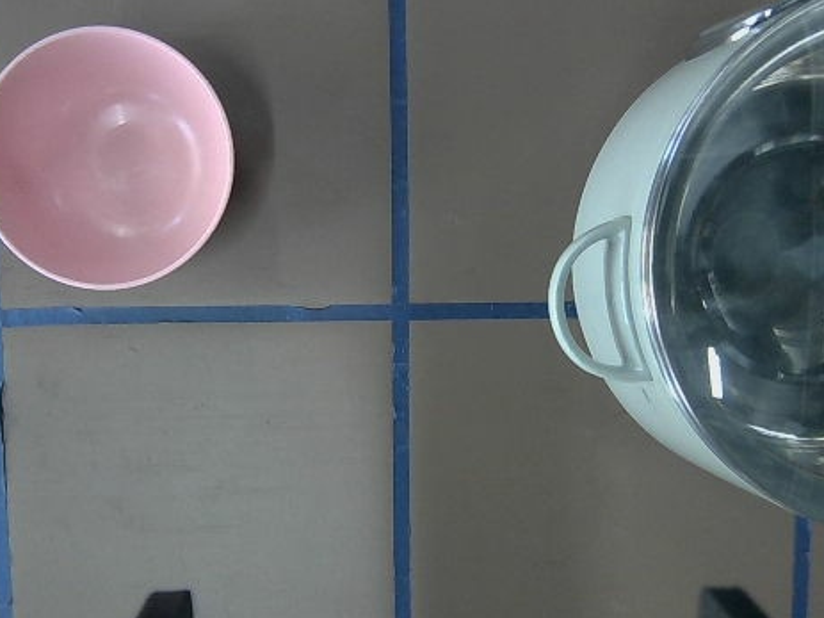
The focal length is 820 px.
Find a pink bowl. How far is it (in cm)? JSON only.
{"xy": [100, 141], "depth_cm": 46.8}
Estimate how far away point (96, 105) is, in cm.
46.3
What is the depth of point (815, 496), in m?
0.36
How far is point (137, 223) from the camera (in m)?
0.47
